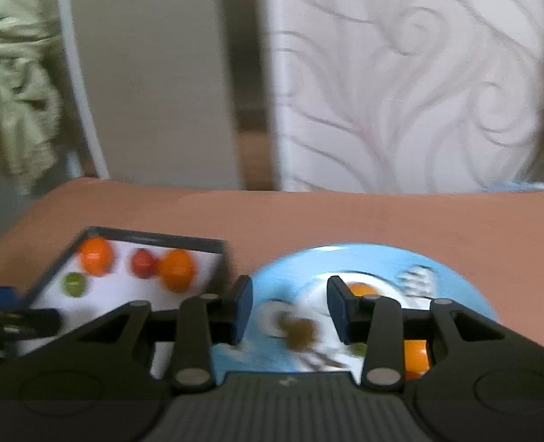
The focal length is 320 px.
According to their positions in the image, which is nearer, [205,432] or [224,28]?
[205,432]

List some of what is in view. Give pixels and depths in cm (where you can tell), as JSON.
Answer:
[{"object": "black-rimmed box", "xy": [153, 239], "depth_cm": 30.4}, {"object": "green fruit", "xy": [74, 285], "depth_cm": 28.0}, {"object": "blue plate", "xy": [284, 272], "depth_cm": 26.7}, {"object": "orange fruit", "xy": [361, 289]}, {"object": "brownish fruit", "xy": [302, 331], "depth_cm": 22.2}, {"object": "pinkish table", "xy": [503, 250], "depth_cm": 28.7}]

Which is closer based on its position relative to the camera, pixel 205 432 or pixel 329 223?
pixel 205 432

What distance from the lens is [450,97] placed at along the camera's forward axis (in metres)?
0.397

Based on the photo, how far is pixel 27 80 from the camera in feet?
1.284

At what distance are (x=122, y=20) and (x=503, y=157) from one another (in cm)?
63.1

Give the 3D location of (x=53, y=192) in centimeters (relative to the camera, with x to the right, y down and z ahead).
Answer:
(-41.1, -4.7, 50.8)

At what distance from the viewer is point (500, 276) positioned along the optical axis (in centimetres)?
25.9

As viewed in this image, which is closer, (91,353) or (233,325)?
(91,353)

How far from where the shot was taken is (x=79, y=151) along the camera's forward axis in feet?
1.733

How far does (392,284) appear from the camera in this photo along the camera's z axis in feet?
0.852

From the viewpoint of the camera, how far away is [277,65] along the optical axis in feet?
1.401

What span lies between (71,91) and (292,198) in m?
0.423

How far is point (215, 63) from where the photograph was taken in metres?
0.393

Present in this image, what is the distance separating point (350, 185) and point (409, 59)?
223mm

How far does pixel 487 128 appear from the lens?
15.97 inches

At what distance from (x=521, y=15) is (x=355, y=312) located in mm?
495

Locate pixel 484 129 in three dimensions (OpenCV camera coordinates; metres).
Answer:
(0.324, -0.138, 0.408)
